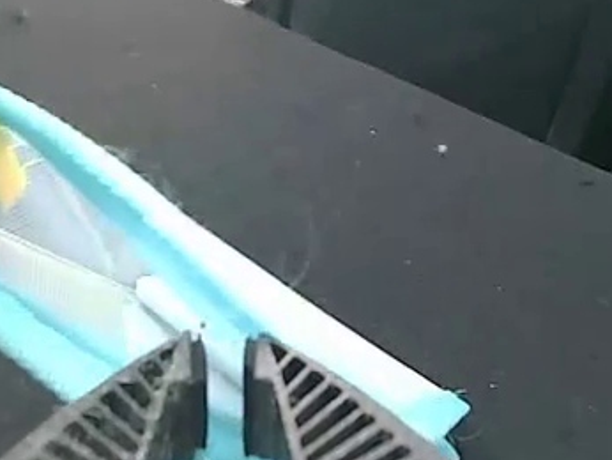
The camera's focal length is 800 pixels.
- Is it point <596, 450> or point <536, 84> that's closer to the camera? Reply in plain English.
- Of point <536, 84> and point <596, 450>, the one nearer the lens is point <596, 450>.
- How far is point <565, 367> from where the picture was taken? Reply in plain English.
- In camera coordinates, point <565, 367> has a depth of 326 millimetres.
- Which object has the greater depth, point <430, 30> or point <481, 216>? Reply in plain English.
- Of point <430, 30> and point <481, 216>, the one farther from the camera is point <430, 30>.
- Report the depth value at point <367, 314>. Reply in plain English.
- Looking through the camera, point <367, 314> is about 337 millimetres away.
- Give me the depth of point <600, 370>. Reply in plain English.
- Point <600, 370> is at a depth of 327 millimetres.
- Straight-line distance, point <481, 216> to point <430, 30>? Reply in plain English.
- Measured in 3D, the distance from point <481, 216> to point <430, 30> is 374 millimetres.
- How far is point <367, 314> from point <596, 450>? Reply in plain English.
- Between point <367, 314> and point <596, 450>, the distance is 99 millimetres.
